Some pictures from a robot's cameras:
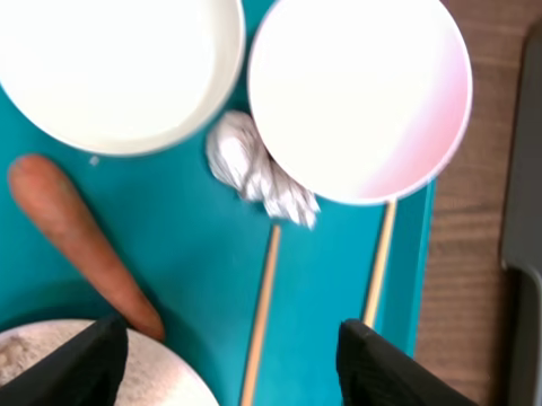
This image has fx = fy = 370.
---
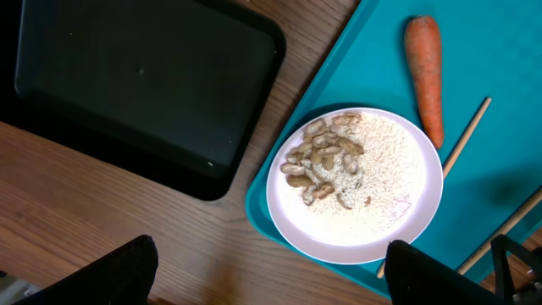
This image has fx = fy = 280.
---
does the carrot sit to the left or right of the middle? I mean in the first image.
Left.
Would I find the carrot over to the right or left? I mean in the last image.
Right.
